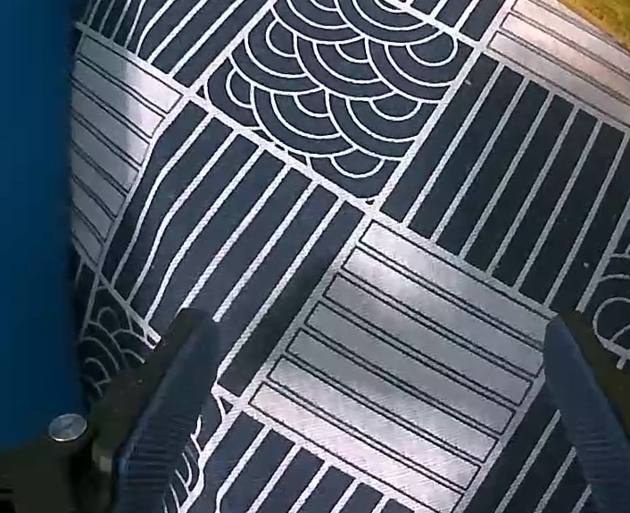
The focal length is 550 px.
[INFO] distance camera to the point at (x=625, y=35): 0.17 m.
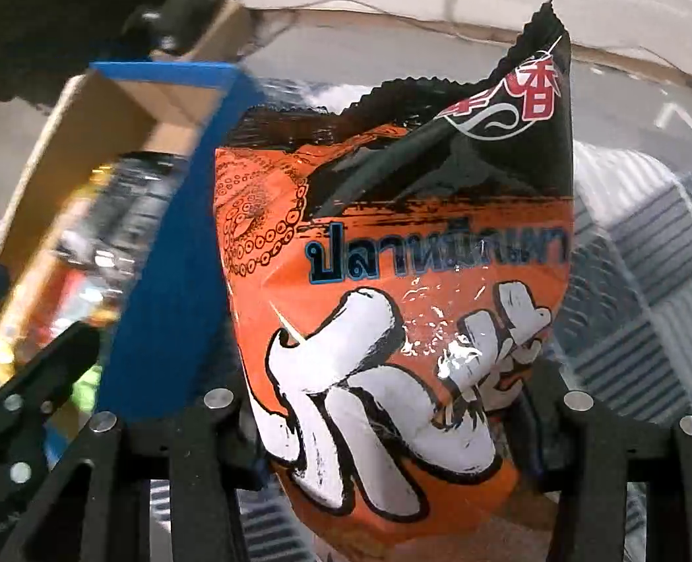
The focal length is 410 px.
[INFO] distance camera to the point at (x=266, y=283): 0.07 m.
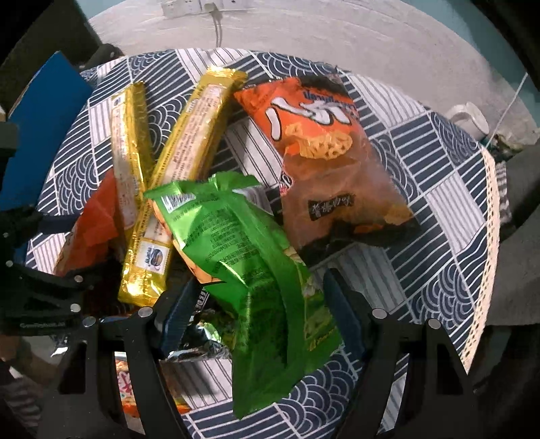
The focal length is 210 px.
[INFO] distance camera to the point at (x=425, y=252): 0.15 m.
